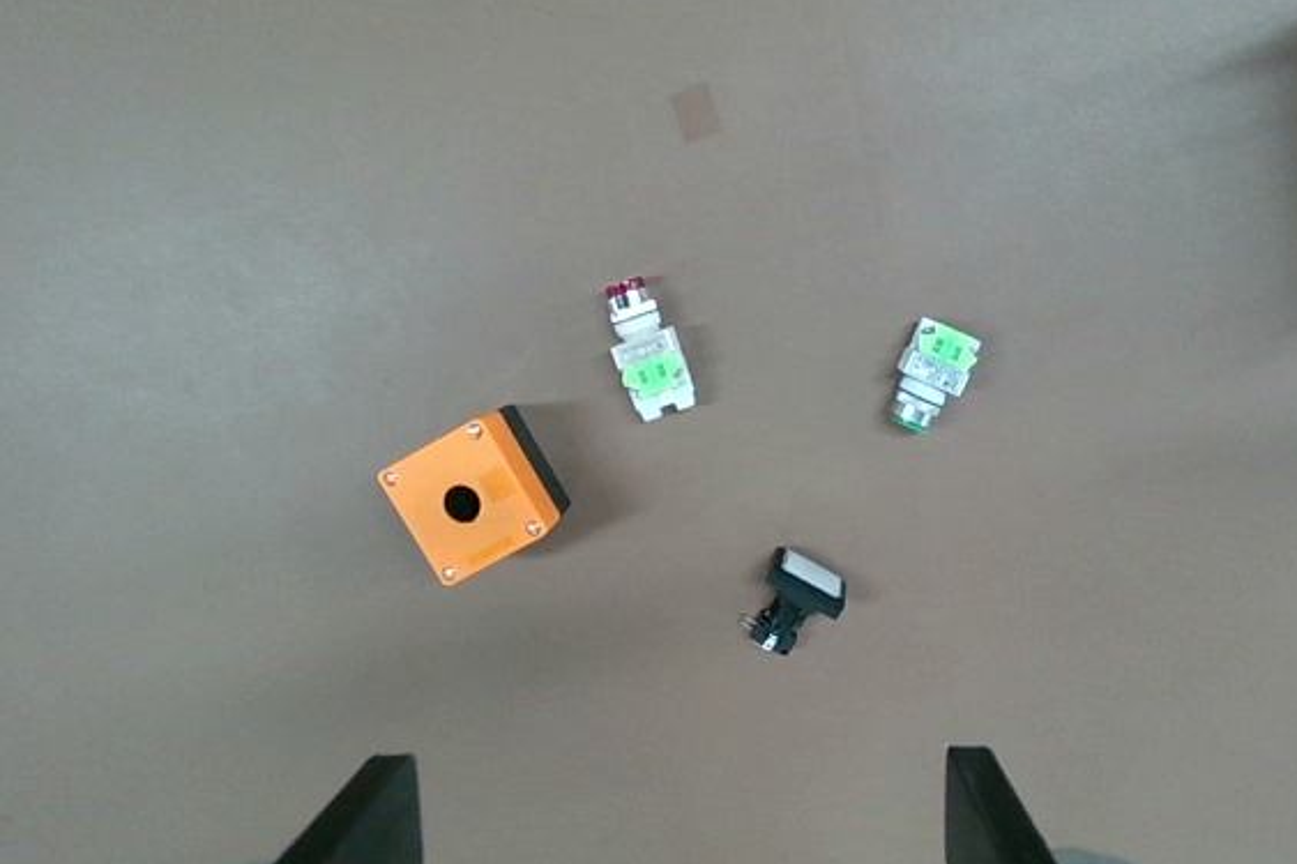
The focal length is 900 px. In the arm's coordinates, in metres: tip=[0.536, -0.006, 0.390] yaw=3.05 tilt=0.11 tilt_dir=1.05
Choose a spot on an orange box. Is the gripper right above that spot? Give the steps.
Orange box: at (478, 494)
Going straight down, the gripper lands at: (756, 416)
Gap right in the image ≈ -0.155 m
Gap up in the image ≈ -0.032 m
Image right, in the arm's axes = (cos(yaw), sin(yaw)) = (cos(3.05), sin(3.05)) = (-0.996, 0.091)
Image up, in the arm's axes = (-sin(yaw), cos(yaw)) = (-0.091, -0.996)
Move = gap right × image right + gap up × image up = -0.155 × (-0.996, 0.091) + (-0.032) × (-0.091, -0.996) = (0.157, 0.018) m
New position = tip + move = (0.536, -0.006) + (0.157, 0.018) = (0.693, 0.012) m
Length of the move = √(0.157² + 0.018²) = 0.158 m
Lined up (within 0.02 m)? 0.158 ≥ 0.02, so no
